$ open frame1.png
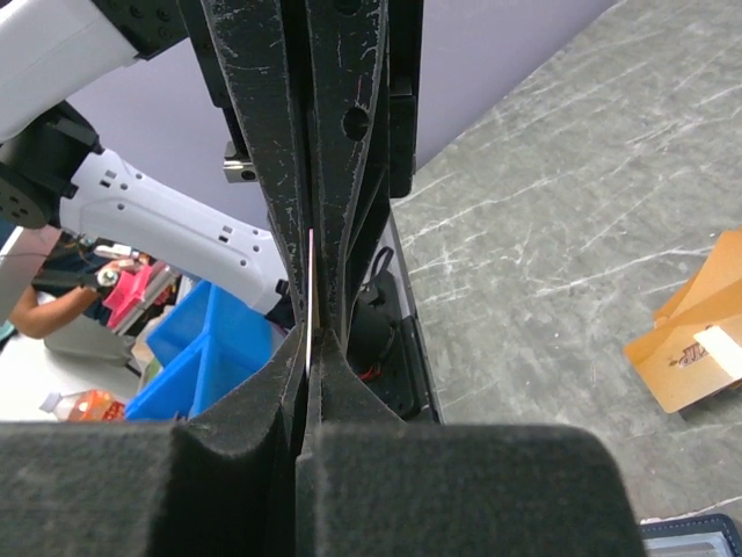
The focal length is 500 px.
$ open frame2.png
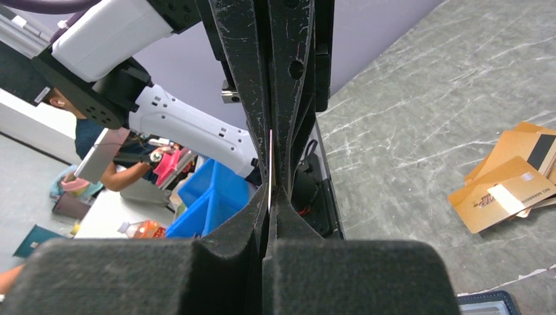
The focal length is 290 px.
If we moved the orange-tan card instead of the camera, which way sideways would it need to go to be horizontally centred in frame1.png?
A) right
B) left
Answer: B) left
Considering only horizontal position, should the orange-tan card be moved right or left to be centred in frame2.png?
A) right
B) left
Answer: B) left
